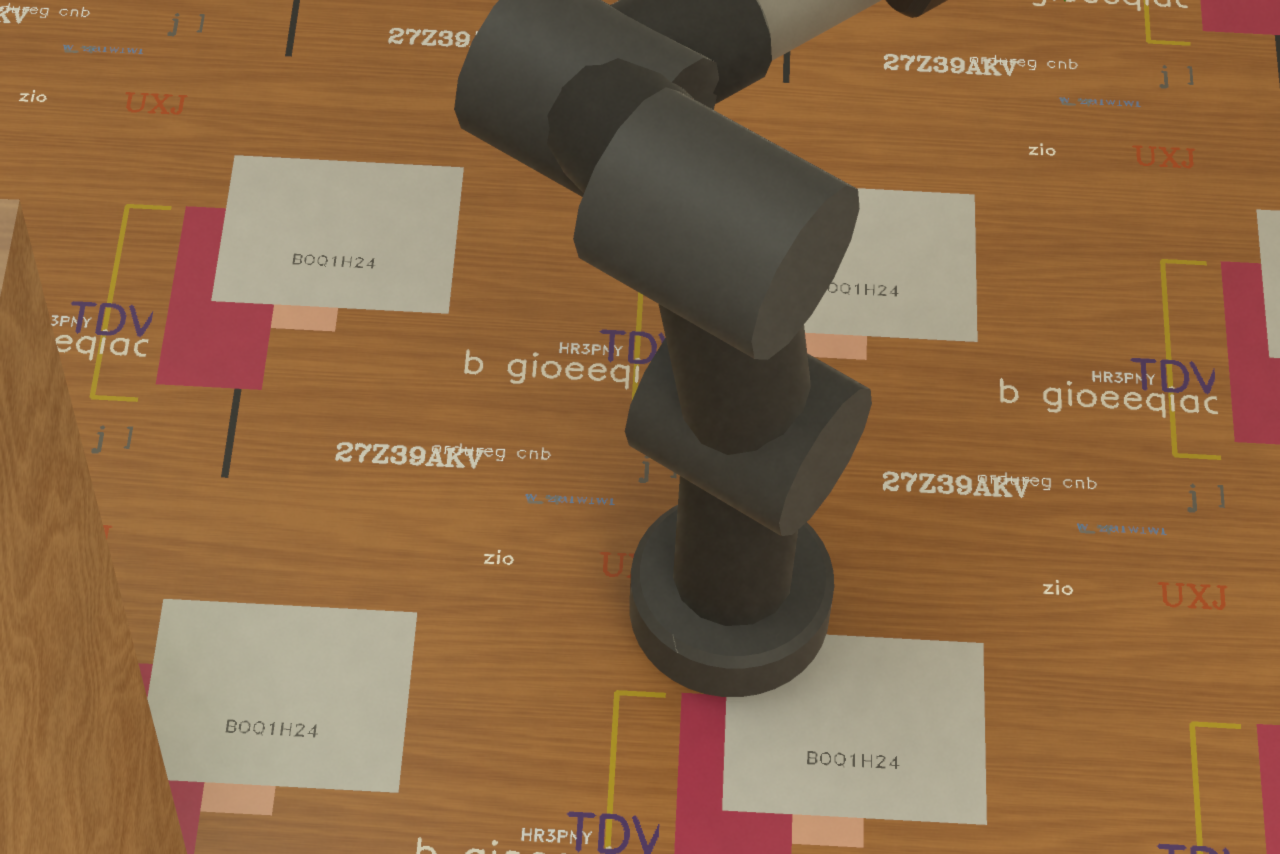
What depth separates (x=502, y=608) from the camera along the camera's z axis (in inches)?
51.59

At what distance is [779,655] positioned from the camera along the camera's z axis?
49.75 inches

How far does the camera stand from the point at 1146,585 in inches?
52.17

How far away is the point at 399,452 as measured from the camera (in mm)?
1355

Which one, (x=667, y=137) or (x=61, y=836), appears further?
(x=667, y=137)

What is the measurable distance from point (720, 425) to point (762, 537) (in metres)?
0.102

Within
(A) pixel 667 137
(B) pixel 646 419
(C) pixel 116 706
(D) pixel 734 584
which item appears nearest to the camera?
(C) pixel 116 706

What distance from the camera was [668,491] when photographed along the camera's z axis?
4.419 ft

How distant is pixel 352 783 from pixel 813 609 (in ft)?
0.713

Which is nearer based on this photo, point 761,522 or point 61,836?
point 61,836

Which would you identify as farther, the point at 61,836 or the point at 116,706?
the point at 116,706

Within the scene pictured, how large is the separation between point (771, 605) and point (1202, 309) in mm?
297

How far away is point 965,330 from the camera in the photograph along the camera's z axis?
1.402 m

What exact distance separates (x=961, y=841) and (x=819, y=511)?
0.177m

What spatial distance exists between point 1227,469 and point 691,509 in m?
0.300

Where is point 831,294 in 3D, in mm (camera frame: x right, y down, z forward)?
(94, -65, 1412)

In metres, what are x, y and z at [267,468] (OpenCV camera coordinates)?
(-0.175, 0.020, 1.349)

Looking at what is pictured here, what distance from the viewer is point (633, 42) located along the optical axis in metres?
1.071

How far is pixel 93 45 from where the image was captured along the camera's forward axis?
1.488 m

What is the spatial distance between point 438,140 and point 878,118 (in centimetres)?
22.6

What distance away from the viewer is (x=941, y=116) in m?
1.475

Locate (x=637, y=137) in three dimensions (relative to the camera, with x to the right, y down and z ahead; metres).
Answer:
(-0.001, -0.100, 0.993)

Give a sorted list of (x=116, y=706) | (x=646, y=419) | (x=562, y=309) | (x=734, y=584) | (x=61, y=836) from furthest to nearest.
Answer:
(x=562, y=309)
(x=734, y=584)
(x=646, y=419)
(x=116, y=706)
(x=61, y=836)
